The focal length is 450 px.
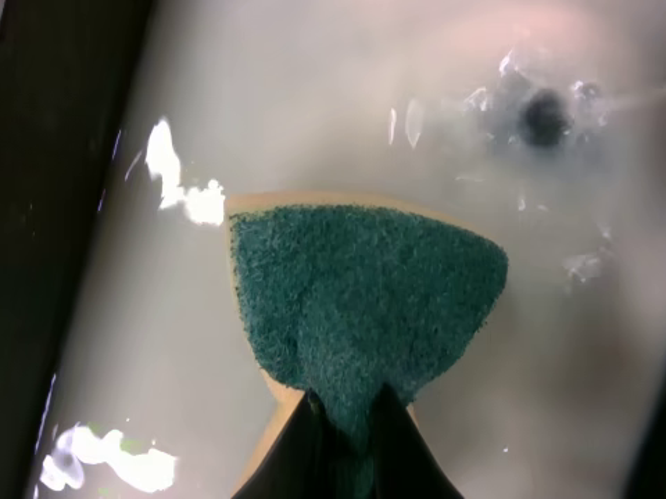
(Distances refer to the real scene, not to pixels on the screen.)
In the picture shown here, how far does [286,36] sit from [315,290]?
0.243 feet

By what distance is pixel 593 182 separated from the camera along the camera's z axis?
125 mm

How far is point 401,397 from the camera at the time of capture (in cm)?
9.0

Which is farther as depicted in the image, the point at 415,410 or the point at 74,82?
the point at 415,410

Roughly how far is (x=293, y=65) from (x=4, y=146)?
7.0cm

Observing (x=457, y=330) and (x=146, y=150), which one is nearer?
(x=457, y=330)

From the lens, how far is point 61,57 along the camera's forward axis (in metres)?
0.10

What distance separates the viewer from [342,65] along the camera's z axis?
124 millimetres

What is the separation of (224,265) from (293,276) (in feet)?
0.14

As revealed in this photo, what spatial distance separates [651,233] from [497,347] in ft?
0.18

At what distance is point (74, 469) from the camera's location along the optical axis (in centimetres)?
13.0

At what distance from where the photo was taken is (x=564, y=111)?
124mm

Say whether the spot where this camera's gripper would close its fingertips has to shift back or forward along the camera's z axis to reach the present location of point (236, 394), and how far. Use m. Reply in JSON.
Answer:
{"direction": "forward", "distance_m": 0.035}

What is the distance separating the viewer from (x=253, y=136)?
12.5 centimetres

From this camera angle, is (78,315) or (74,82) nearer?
(74,82)

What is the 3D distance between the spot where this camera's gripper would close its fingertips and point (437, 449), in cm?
5.1

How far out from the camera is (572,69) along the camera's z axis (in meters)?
0.12

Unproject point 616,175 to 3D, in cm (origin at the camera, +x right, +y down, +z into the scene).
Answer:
(8.2, -2.1, 12.5)

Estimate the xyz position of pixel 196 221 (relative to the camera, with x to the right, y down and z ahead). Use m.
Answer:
(-0.038, -0.008, 0.126)

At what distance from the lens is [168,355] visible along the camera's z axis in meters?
0.13

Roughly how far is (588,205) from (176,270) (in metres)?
0.12

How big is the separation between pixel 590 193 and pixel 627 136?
2.0 cm

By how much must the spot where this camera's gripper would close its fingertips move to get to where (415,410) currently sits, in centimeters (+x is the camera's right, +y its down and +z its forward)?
(2.1, 1.3, 3.5)

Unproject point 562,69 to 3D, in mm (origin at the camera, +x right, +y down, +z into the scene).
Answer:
(65, -51, 124)

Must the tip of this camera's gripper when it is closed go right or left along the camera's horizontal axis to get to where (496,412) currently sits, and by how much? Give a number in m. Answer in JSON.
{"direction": "right", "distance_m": 0.045}
